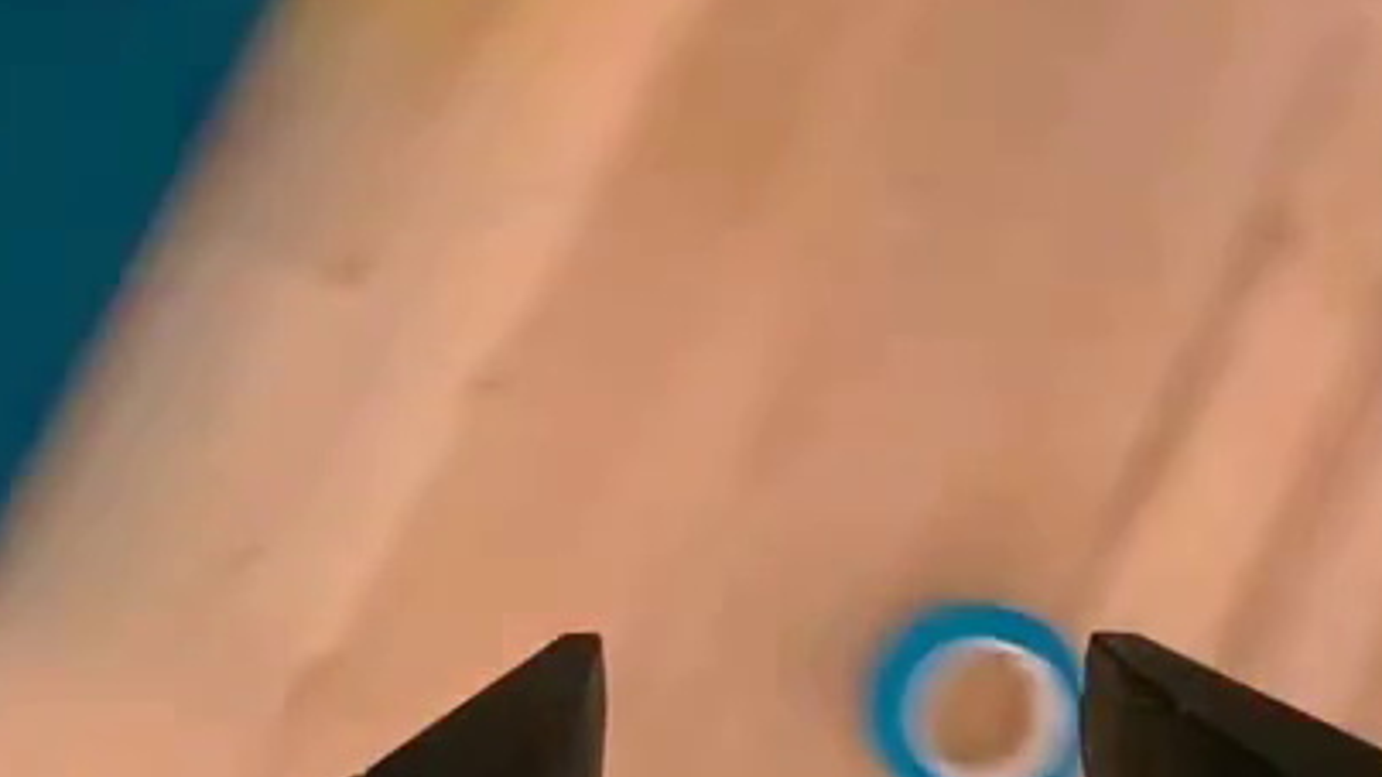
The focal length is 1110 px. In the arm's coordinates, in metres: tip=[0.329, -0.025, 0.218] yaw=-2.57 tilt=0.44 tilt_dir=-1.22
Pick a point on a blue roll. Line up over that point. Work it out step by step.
Blue roll: pixel (980, 710)
Going straight down, the gripper lands at: (693, 597)
Offset right in the picture ≈ 0.086 m
Offset up in the picture ≈ -0.034 m
Picture right, in the arm's axes = (cos(yaw), sin(yaw)) = (cos(-2.57), sin(-2.57)) = (-0.841, -0.541)
Picture up, in the arm's axes = (-sin(yaw), cos(yaw)) = (0.541, -0.841)
Move = offset right × picture right + offset up × picture up = 0.086 × (-0.841, -0.541) + (-0.034) × (0.541, -0.841) = (-0.091, -0.018) m
New position = tip + move = (0.329, -0.025) + (-0.091, -0.018) = (0.238, -0.043) m
Length of the move = √((-0.091)² + (-0.018)²) = 0.093 m
Lined up before the move (within 0.02 m)? 0.093 ≥ 0.02, so no
